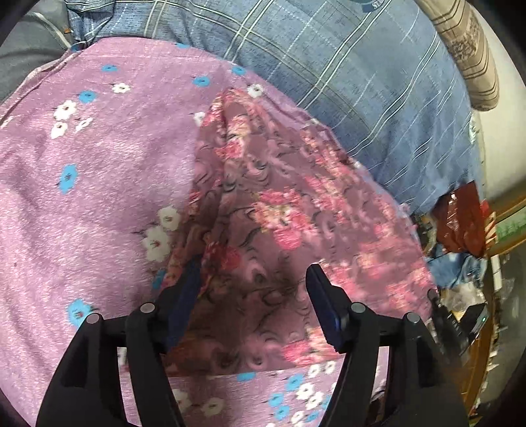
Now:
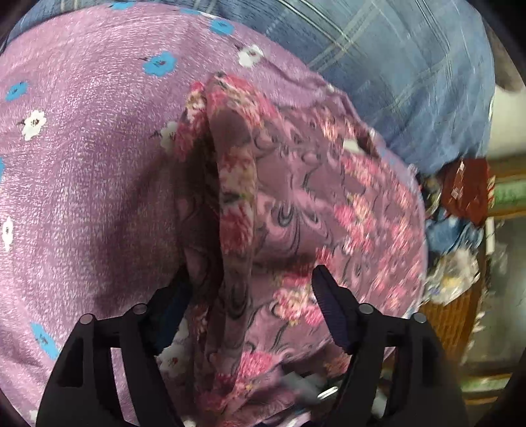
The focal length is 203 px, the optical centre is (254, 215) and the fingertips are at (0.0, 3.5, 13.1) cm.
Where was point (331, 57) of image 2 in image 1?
[313, 97]
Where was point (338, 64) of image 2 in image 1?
[319, 103]
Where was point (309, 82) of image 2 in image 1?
[297, 115]
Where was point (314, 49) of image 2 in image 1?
[300, 92]
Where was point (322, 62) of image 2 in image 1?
[307, 102]
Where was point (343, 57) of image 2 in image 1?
[322, 97]
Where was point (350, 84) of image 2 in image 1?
[331, 120]
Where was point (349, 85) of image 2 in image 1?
[331, 122]
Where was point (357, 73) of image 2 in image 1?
[334, 109]
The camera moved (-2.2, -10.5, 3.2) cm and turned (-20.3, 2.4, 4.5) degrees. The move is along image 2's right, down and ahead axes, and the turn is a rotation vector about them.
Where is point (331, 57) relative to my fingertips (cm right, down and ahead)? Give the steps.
Match in image 1: (313, 97)
Lens distortion: too large to triangulate
Estimated depth ≈ 17.4 cm
Right of the camera ≈ 9.2 cm
Down from the camera ≈ -19.0 cm
From the fingertips = (right, down, depth) - fingertips = (9.2, -19.0, 17.4) - (0.0, 3.5, 13.1) = (9.2, -22.5, 4.3) cm
Would the fingertips close on that exact spot? no
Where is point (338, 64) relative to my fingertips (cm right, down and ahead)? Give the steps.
Match in image 1: (319, 103)
Lens distortion: too large to triangulate
Estimated depth ≈ 18.3 cm
Right of the camera ≈ 10.4 cm
Down from the camera ≈ -18.7 cm
From the fingertips = (right, down, depth) - fingertips = (10.4, -18.7, 18.3) - (0.0, 3.5, 13.1) = (10.4, -22.2, 5.2) cm
Would the fingertips close on that exact spot? no
